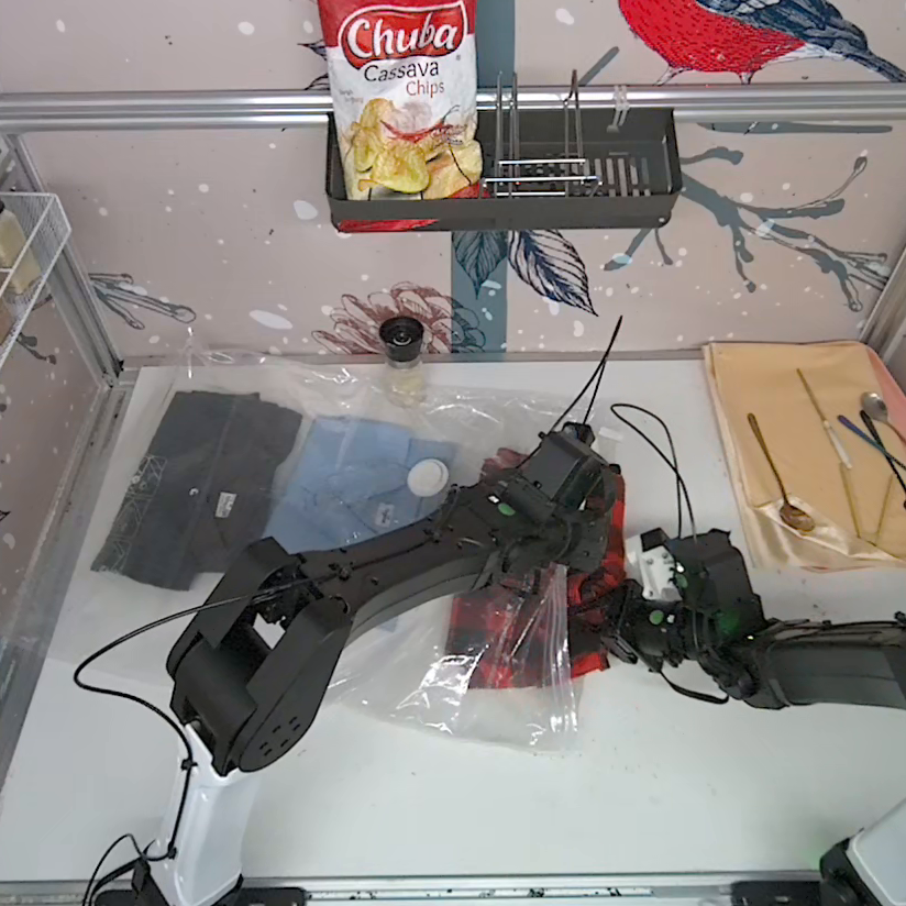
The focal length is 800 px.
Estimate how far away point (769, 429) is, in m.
1.14
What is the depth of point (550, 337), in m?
1.26
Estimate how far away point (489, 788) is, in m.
0.83
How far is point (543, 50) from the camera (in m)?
0.95
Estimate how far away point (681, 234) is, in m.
1.15
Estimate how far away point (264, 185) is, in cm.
107.9
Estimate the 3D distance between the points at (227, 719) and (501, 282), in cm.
84.0
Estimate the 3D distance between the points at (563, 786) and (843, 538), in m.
0.48
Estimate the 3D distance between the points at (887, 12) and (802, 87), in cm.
11.1
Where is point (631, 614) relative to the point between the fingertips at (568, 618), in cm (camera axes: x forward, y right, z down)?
-8.9, 5.2, -2.6
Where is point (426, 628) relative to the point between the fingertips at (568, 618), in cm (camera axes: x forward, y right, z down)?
2.7, -16.6, 1.8
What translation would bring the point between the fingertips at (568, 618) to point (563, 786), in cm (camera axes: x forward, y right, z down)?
-8.8, -1.9, 15.4
